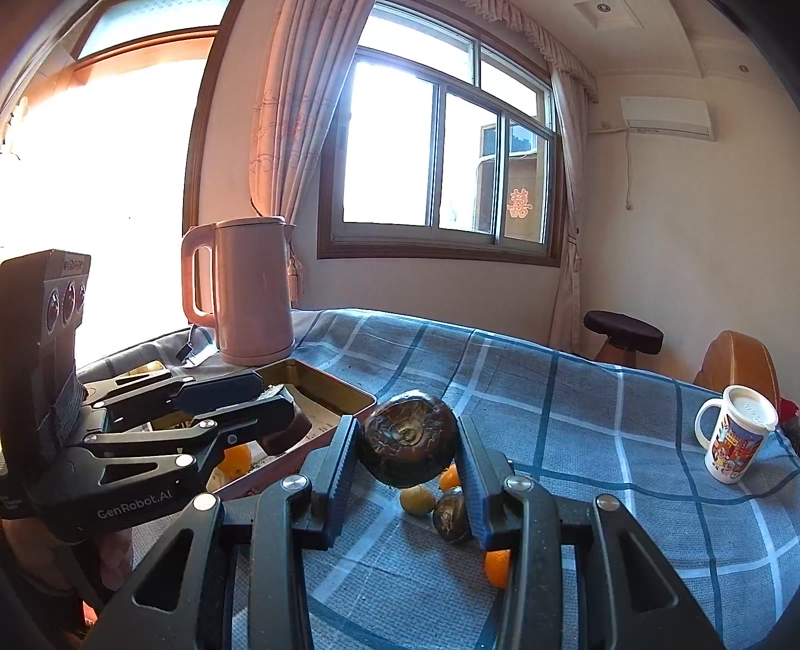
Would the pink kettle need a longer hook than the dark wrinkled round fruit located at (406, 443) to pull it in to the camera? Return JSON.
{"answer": "yes"}
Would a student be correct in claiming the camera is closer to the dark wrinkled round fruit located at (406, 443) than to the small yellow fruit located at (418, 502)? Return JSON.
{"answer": "yes"}
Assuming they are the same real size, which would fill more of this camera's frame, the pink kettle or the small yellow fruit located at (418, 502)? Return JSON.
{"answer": "the small yellow fruit"}
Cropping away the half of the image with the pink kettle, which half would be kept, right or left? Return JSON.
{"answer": "right"}
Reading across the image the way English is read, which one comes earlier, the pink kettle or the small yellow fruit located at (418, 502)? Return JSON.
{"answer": "the pink kettle"}
